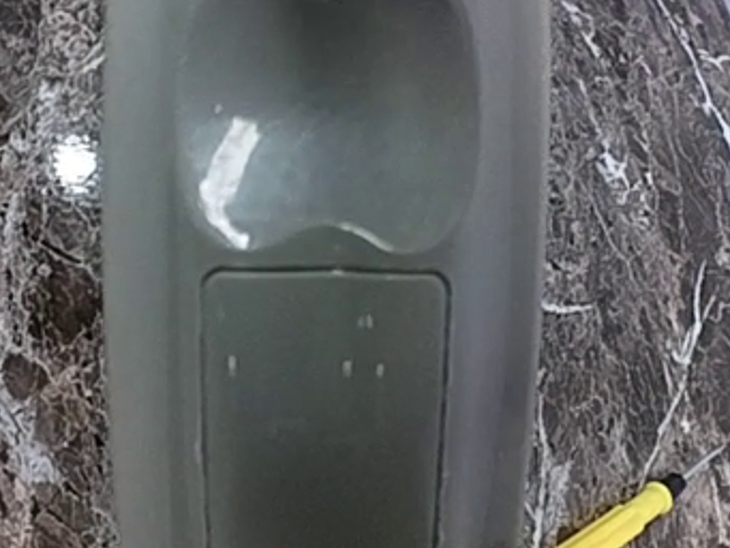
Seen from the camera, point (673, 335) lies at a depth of 0.415 m.
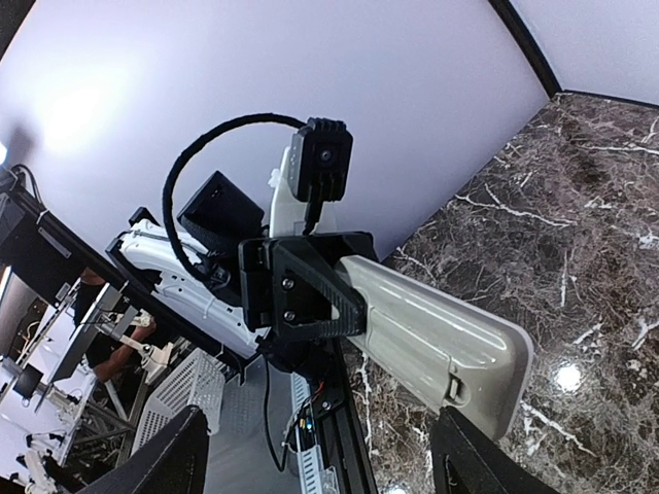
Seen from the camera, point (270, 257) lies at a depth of 0.226 m.
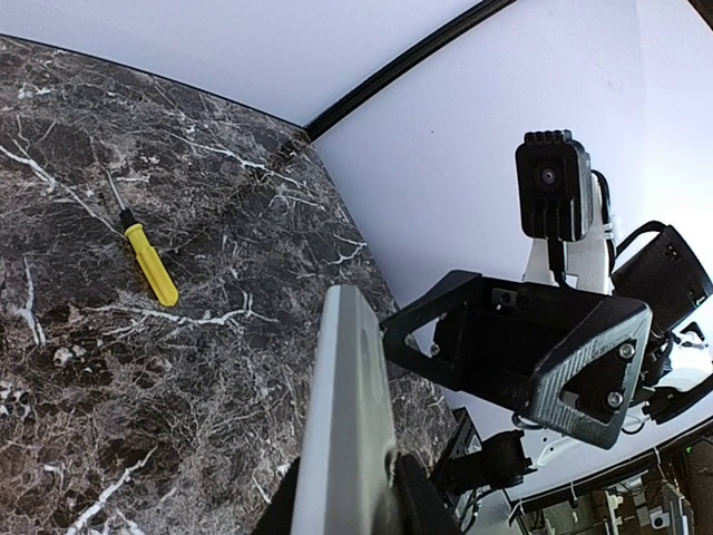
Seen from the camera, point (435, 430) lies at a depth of 0.617 m.
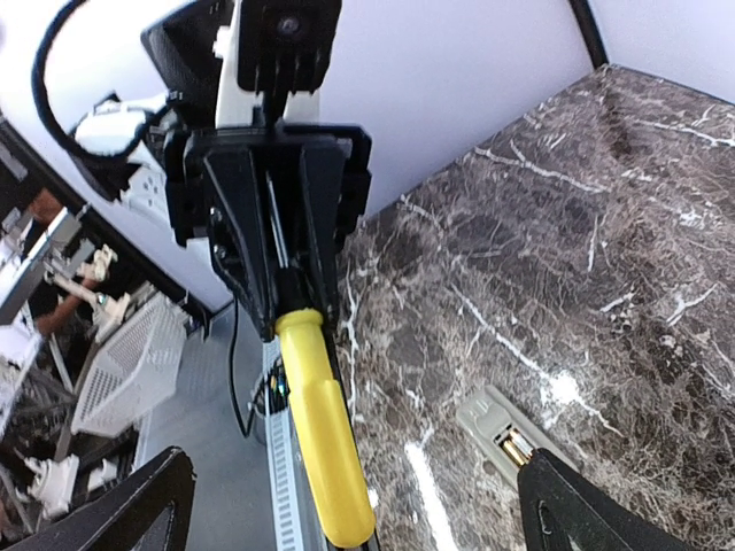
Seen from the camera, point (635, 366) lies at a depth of 0.287 m.
